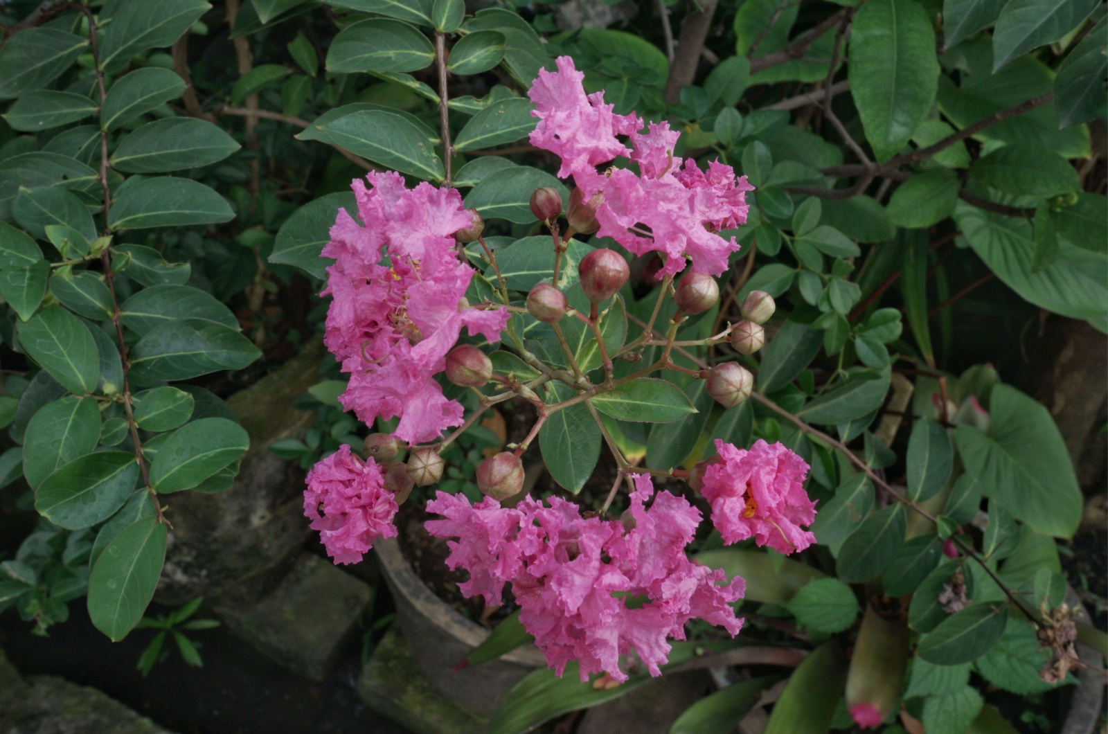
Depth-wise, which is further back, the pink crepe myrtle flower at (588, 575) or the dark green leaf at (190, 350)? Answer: The dark green leaf
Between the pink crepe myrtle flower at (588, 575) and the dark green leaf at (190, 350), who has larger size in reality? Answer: The pink crepe myrtle flower
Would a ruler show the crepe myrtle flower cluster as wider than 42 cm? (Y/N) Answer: N
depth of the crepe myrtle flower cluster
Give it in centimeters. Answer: 28.6 cm
